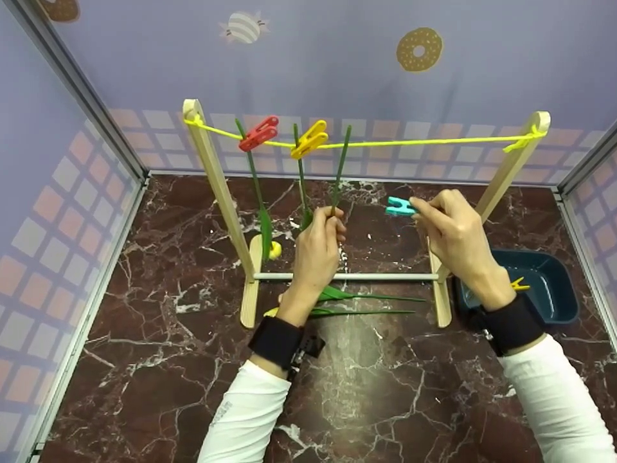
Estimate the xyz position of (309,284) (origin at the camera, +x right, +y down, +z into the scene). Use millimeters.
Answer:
(2, 74, 476)

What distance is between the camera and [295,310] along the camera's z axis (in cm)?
47.1

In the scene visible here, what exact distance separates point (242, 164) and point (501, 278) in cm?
75.8

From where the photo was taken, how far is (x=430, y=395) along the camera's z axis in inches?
25.01

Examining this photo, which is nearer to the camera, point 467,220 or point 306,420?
point 467,220

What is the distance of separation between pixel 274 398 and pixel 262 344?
71mm

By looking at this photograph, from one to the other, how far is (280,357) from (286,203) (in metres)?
0.516

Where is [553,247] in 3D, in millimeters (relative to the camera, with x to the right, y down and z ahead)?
(616, 39, 795)

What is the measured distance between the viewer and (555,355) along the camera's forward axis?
38.5cm

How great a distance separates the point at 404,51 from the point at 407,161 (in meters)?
0.302

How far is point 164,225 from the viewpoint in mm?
868

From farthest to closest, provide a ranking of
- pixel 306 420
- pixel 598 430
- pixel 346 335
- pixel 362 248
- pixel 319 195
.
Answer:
1. pixel 319 195
2. pixel 362 248
3. pixel 346 335
4. pixel 306 420
5. pixel 598 430

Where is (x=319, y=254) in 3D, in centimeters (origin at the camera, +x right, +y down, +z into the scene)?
(1.7, 3.3, 47.8)

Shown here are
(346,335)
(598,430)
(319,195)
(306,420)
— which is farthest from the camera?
(319,195)

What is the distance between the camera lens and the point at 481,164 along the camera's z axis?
2.904ft

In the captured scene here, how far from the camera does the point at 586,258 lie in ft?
2.728

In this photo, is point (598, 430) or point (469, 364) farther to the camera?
point (469, 364)

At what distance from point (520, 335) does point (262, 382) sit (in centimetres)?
33.1

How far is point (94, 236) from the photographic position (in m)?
0.850

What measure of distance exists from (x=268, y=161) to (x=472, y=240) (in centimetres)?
66.1

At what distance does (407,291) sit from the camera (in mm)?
752

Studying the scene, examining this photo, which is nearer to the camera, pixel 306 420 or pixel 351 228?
pixel 306 420

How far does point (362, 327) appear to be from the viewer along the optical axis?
71.0cm
